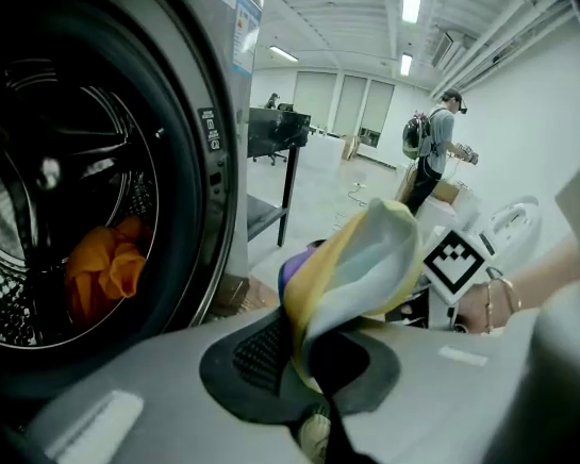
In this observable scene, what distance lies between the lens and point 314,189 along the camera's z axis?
2055 millimetres

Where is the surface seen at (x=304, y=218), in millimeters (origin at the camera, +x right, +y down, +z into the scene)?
(141, -127, 1520)

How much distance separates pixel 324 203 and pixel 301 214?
15.41 inches

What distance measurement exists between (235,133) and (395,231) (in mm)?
216

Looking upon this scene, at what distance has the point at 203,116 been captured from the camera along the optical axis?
144 millimetres

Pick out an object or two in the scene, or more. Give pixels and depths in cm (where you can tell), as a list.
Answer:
- orange garment (108,262)
- distant person (433,150)
- cloth (369,262): 8.3 cm
- black table (278,128): 49.9 cm

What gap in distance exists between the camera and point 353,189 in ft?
7.48

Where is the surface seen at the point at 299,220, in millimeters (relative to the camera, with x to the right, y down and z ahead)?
(88, -104, 1484)

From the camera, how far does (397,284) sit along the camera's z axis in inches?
2.97

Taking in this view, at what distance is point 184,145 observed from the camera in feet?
0.47

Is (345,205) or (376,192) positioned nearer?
(345,205)

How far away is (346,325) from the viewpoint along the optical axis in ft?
0.27

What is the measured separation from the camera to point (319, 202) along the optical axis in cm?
181.2

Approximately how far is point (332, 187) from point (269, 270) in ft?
5.46

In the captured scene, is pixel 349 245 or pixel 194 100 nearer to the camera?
pixel 349 245

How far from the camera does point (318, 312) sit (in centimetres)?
8.4

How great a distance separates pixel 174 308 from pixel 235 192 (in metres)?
0.21

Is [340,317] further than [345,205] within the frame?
No
